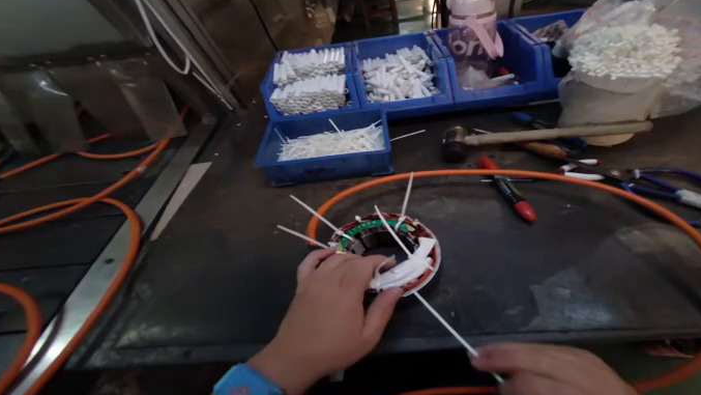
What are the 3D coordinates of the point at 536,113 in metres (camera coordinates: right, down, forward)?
(0.347, -0.209, 0.550)

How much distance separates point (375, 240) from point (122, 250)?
1.155 ft

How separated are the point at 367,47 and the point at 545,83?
361 mm

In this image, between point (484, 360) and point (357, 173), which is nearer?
point (484, 360)

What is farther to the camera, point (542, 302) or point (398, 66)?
point (398, 66)

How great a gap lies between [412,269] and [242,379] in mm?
160

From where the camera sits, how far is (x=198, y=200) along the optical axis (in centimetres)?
55.4

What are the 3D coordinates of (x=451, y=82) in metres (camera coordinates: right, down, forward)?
(0.167, -0.254, 0.501)

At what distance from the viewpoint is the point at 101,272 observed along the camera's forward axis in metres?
0.488

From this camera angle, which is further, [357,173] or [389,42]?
[389,42]

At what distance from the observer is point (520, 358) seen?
8.28 inches

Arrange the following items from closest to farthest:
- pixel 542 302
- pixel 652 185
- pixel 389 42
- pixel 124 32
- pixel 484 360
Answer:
1. pixel 484 360
2. pixel 542 302
3. pixel 652 185
4. pixel 124 32
5. pixel 389 42

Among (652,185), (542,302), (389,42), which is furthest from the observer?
(389,42)

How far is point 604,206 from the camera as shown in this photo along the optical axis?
14.35 inches

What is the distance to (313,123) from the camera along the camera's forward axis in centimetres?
55.6

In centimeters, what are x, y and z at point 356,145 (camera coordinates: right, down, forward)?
(1.0, -11.0, 50.7)

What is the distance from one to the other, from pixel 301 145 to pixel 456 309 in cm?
38.7

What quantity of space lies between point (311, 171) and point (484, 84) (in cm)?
36.4

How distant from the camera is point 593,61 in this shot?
1.105 ft

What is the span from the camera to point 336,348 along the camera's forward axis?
254 millimetres

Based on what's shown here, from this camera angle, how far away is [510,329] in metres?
0.304

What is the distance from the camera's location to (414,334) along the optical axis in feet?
1.053

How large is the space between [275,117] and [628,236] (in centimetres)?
54.7
